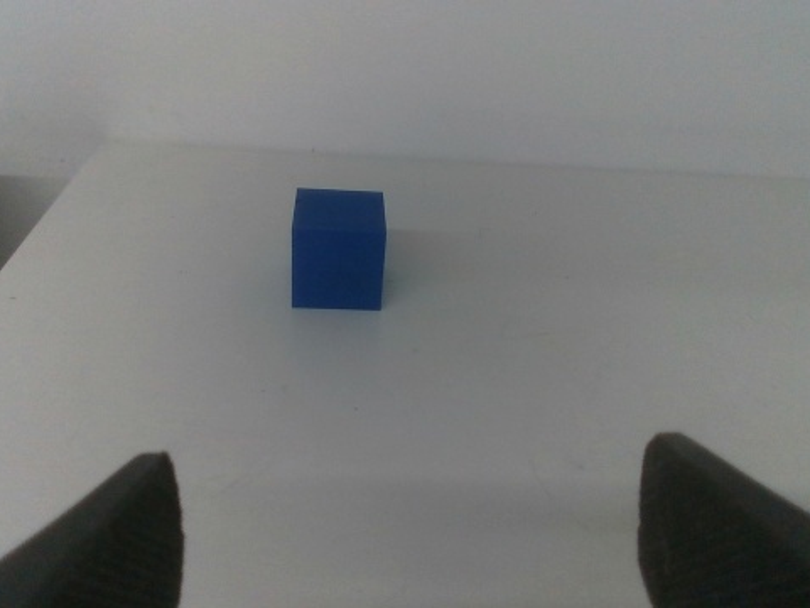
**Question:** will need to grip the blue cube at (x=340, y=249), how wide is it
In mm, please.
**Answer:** Approximately 51 millimeters.

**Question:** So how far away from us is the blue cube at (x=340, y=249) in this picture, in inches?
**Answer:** Approximately 16.3 inches.

